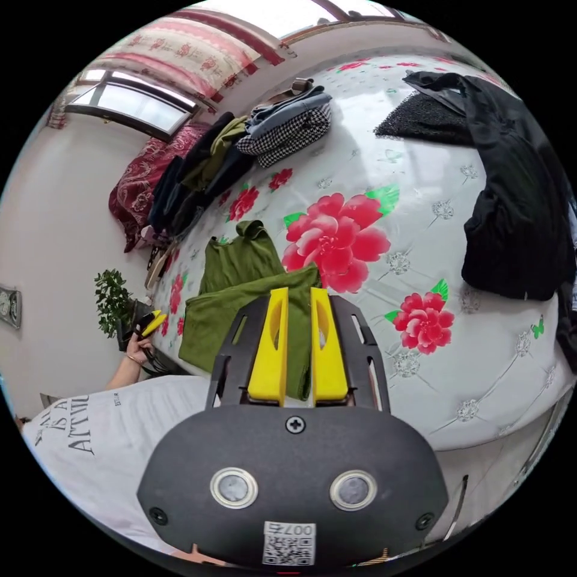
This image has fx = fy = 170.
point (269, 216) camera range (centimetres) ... 40
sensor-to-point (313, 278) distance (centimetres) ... 28
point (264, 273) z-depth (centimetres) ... 35
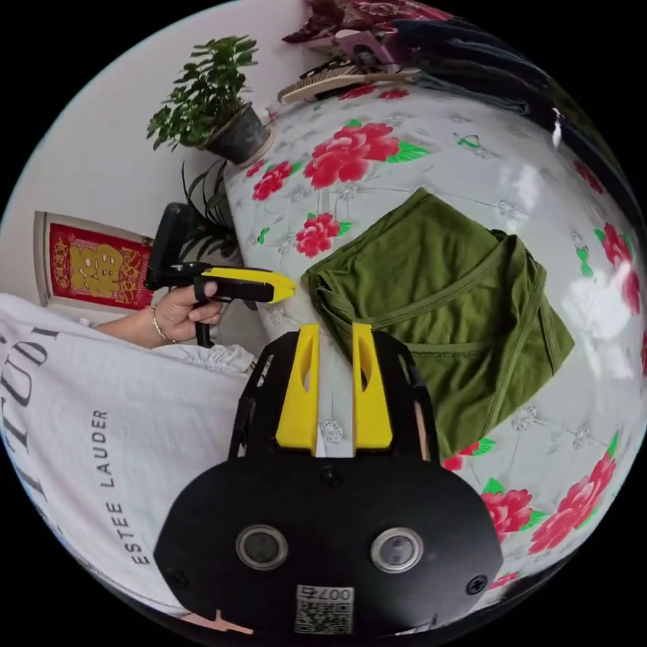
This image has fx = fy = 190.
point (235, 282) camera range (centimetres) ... 18
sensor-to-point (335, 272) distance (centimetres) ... 23
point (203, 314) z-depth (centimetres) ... 20
